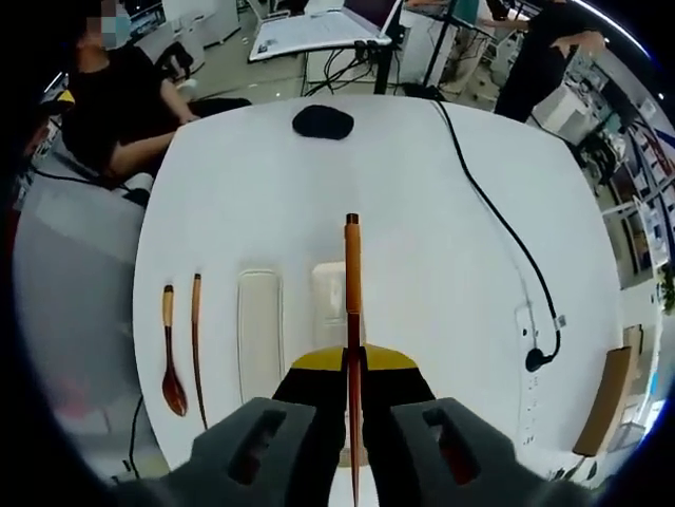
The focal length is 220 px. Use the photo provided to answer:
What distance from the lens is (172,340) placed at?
20.6 centimetres

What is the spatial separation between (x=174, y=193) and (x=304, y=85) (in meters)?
1.93

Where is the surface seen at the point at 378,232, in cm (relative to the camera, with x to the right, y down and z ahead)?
(3.7, -1.7, 27.5)

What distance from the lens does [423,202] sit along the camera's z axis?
296 mm

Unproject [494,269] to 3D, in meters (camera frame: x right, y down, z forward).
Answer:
(0.207, 0.033, 0.268)

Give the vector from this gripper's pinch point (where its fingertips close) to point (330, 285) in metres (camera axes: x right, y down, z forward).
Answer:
(-0.031, -0.012, 0.115)

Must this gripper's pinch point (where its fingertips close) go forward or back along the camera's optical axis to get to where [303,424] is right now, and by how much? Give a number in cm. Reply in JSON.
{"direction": "back", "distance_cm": 7.9}

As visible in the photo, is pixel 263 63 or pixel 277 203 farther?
pixel 263 63

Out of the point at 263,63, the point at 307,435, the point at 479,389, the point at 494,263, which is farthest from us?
the point at 263,63

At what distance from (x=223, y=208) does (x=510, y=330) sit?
1.453ft

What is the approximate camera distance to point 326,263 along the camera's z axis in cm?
25.7

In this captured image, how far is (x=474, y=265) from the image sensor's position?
26.8 cm

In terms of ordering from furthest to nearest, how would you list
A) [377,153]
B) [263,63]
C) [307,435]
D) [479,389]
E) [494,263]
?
[263,63]
[377,153]
[494,263]
[479,389]
[307,435]

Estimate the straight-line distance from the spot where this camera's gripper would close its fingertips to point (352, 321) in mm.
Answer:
20

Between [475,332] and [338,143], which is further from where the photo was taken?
[338,143]

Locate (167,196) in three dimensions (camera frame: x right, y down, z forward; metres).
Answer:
(-0.307, -0.084, 0.278)

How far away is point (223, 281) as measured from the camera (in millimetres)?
241

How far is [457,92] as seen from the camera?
175.0cm

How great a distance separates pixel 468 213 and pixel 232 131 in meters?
0.43

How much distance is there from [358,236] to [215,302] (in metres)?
0.21

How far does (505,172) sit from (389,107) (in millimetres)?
262

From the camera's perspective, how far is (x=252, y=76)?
1702 millimetres

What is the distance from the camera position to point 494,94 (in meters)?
1.83

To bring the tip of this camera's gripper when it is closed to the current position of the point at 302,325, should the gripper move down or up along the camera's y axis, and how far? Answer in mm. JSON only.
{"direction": "down", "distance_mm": 31}

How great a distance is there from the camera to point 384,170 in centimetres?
31.0

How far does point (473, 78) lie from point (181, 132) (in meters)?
3.20

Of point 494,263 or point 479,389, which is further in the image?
point 494,263
